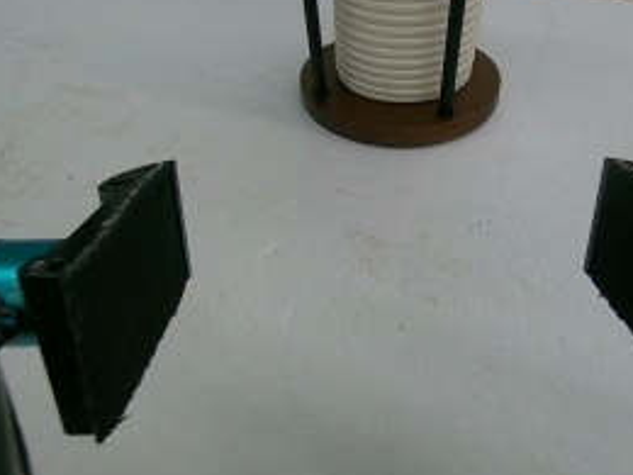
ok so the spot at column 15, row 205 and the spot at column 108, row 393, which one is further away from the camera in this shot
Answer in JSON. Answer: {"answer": "spot at column 15, row 205"}
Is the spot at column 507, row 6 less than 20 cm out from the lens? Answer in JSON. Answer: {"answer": false}
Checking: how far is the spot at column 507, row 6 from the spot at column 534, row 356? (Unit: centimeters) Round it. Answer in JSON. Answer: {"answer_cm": 28}
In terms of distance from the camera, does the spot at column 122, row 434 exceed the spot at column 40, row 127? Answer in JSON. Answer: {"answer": false}
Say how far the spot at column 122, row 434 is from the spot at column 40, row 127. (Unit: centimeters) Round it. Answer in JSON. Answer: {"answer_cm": 19}
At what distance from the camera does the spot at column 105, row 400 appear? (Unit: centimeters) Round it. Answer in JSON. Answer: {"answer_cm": 8}
